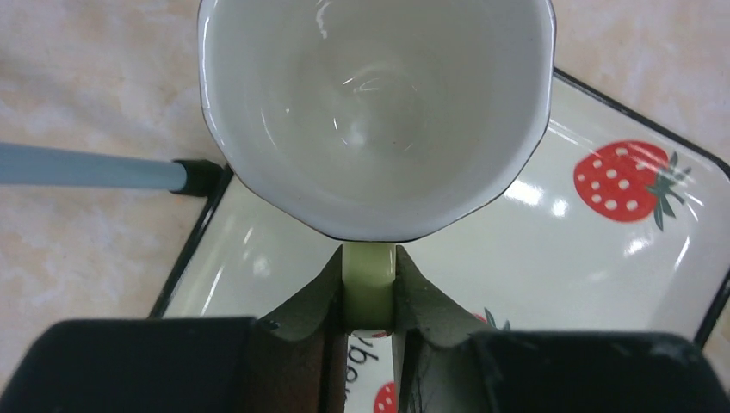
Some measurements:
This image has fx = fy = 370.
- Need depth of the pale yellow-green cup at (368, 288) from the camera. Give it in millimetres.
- 103 millimetres
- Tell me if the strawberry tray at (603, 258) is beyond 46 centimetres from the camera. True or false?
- False
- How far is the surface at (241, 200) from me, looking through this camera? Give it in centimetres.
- 19.3 centimetres
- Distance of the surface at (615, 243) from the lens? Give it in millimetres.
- 208 millimetres
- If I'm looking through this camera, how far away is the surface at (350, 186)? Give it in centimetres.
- 10.6 centimetres
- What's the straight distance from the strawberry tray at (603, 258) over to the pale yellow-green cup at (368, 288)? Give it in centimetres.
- 16.9 centimetres
